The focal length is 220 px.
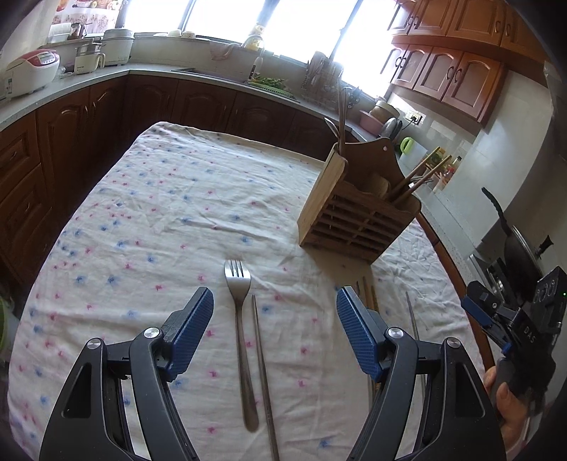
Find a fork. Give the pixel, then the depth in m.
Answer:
[239,320], 0.203 m

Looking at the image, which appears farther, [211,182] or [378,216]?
[211,182]

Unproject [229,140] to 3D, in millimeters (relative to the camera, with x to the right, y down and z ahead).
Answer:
(-104, -219, 481)

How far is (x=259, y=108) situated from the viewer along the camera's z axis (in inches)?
42.86

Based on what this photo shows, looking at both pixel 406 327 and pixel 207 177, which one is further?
pixel 207 177

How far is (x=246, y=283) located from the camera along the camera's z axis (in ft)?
0.732

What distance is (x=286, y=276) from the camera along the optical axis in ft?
0.869

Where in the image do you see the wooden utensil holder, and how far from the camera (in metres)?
[358, 220], 0.283 metres

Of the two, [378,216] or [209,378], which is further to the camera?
[378,216]

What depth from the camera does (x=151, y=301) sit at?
180 millimetres

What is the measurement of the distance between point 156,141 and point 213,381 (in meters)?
0.438

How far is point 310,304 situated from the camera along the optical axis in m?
0.248

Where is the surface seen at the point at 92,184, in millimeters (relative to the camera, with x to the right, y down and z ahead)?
(-1048, -280, 927)

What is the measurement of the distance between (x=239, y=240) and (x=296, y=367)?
16.7cm

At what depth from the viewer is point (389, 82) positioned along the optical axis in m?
1.191

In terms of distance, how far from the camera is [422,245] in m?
0.486

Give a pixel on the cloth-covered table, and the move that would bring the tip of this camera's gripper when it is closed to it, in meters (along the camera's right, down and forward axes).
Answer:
[170, 199], offset (-0.145, -0.083, 0.154)

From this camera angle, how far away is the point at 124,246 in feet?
0.674

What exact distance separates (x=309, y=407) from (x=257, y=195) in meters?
0.312

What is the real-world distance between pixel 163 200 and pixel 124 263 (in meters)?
0.115
